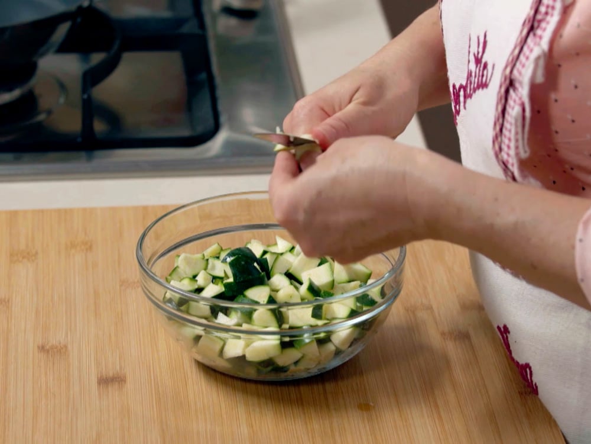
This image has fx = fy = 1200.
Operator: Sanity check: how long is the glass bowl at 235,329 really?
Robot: 19.6 centimeters.
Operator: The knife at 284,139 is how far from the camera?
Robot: 89.7 centimeters.
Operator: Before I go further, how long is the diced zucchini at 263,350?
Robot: 2.8 centimeters.
